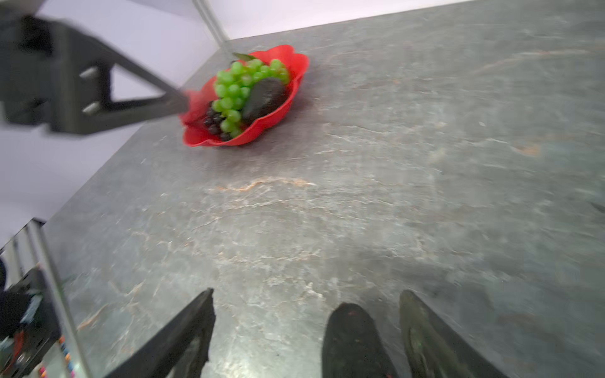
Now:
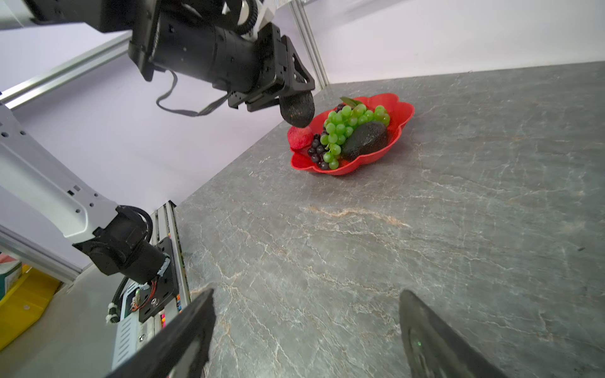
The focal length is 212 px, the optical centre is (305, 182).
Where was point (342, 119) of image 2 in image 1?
[234, 79]
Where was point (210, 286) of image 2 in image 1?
[104, 312]
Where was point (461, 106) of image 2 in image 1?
[353, 55]
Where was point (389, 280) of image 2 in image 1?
[299, 243]
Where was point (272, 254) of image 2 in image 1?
[177, 250]
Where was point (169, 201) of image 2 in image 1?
[33, 220]
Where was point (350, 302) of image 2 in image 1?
[264, 278]
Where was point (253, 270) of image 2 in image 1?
[156, 275]
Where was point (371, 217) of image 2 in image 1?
[279, 183]
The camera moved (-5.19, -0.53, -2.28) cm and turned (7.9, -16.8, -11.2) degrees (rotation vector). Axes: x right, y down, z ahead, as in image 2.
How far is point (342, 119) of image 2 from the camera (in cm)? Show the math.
Same point in image 1: (234, 79)
Lens distortion: small, but non-square pixels can throw off triangulation
Depth by eye ≈ 40.7 cm
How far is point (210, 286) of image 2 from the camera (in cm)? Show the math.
Same point in image 1: (104, 312)
Lens distortion: small, but non-square pixels can throw off triangulation
Depth by eye ≈ 35.7 cm
